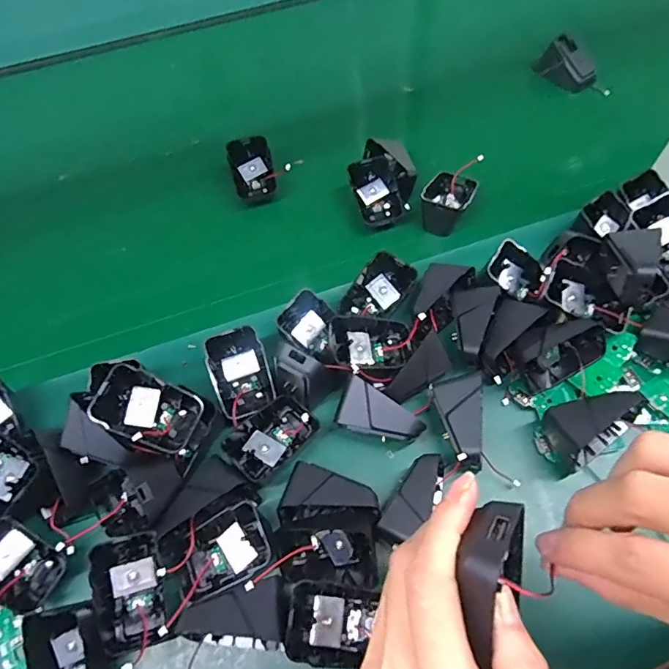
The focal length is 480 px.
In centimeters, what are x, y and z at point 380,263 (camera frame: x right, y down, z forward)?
(4.1, -6.3, 42.8)

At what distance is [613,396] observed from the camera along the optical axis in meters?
0.36

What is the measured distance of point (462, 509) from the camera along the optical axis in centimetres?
18.2

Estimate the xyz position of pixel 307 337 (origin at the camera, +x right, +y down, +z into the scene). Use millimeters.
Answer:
(-22, 2, 408)

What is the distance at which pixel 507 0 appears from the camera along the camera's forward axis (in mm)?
659

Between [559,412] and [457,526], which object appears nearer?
[457,526]

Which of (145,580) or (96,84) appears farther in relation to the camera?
(96,84)

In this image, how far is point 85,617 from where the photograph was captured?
0.30m

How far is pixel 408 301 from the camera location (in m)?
0.41

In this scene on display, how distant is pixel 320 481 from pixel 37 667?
211 millimetres

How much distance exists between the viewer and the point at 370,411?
358 mm

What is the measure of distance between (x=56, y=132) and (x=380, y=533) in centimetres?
59.2

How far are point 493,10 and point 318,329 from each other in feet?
1.89

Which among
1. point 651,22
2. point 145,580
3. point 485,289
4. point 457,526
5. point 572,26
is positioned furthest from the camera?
point 572,26

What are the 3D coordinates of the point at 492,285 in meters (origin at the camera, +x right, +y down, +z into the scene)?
(0.133, -0.042, 0.409)

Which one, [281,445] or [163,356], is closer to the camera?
[281,445]

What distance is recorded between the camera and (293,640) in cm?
29.2

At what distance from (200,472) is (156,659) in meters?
0.12

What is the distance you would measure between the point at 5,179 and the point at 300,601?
56.6 centimetres

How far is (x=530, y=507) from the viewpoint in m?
0.35

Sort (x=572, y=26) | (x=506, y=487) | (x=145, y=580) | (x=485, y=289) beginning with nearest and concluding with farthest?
1. (x=145, y=580)
2. (x=506, y=487)
3. (x=485, y=289)
4. (x=572, y=26)

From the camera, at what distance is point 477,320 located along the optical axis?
39.0 centimetres

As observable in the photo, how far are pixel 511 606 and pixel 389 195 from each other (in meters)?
0.40
